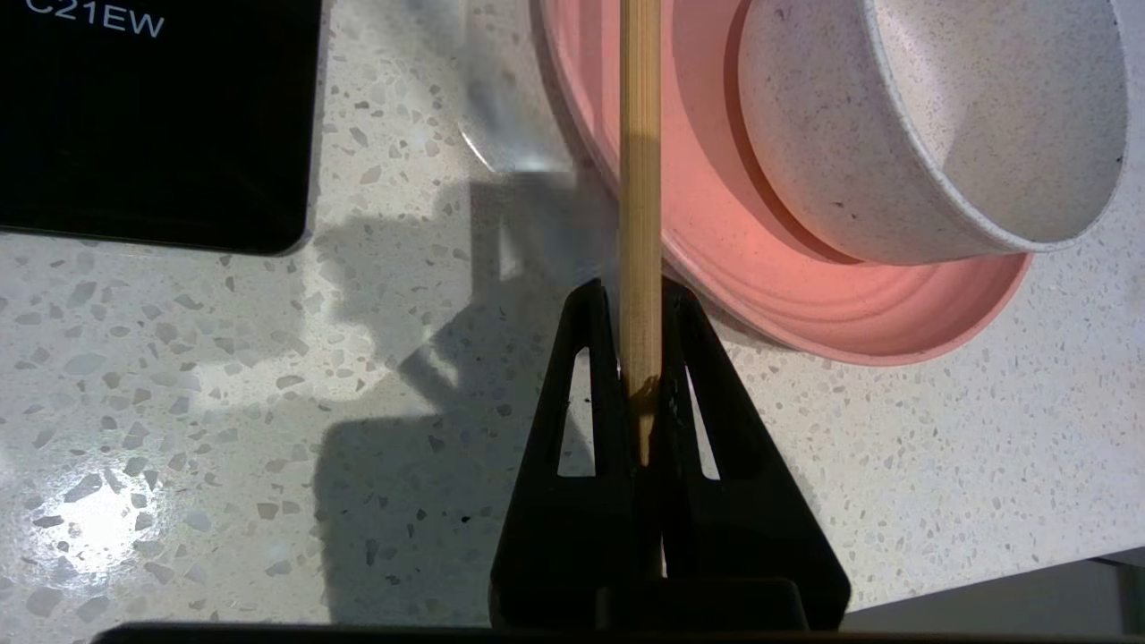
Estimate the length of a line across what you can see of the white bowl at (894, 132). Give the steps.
Actual size ≈ 11.7 cm
Edge pixels: (748, 132), (1125, 132)
Apparent size = 1125 - 748 = 377 px
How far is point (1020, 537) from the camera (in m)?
0.23
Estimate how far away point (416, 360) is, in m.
0.14
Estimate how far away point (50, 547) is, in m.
0.11
